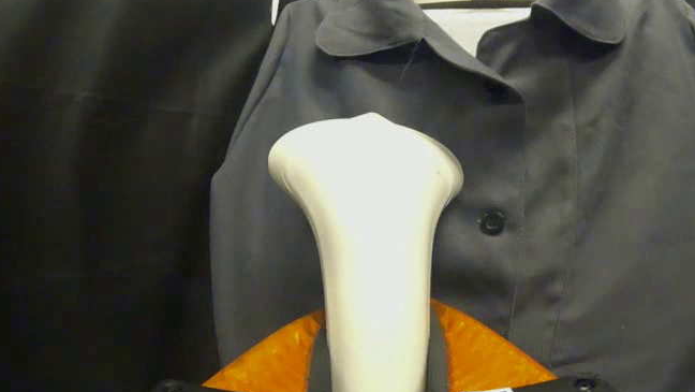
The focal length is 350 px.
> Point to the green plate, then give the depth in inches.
I can't find the green plate in this picture.
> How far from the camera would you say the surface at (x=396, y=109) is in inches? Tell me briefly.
The camera is 9.6 inches from the surface at (x=396, y=109).
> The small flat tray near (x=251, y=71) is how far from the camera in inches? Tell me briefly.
I can't see the small flat tray here.
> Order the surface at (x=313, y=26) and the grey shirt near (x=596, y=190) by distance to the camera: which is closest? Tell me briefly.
The grey shirt near (x=596, y=190) is nearer.
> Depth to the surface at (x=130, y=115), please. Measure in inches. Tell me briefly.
Maybe 25.9 inches.
